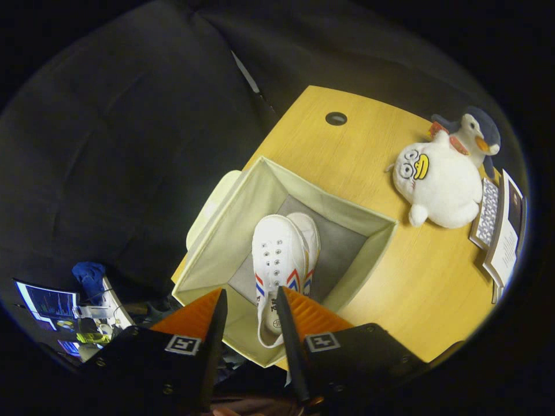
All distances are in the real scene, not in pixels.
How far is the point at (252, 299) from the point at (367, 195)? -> roughly 33.1 centimetres
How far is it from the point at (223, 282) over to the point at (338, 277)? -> About 22.6 centimetres, straight-line.
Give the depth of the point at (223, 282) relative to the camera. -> Approximately 34.6 centimetres.
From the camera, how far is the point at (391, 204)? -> Approximately 32.7 centimetres.
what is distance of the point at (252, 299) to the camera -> About 33.8 centimetres from the camera.
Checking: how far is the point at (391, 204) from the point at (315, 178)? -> Roughly 17.0 centimetres in a straight line.
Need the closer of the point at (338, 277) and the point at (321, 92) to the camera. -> The point at (338, 277), I think.
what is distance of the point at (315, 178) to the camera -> Roughly 39.2 centimetres from the viewpoint.
